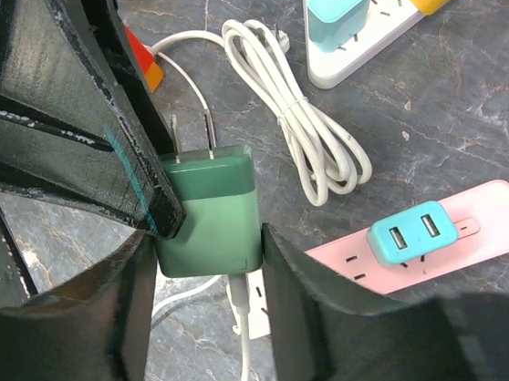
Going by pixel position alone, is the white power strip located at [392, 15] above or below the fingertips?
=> above
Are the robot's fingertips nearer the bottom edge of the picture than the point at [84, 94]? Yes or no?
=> yes
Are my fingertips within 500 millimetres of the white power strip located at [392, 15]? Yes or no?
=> yes
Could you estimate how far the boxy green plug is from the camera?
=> 129 millimetres
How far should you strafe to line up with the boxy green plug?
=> right: 3 millimetres
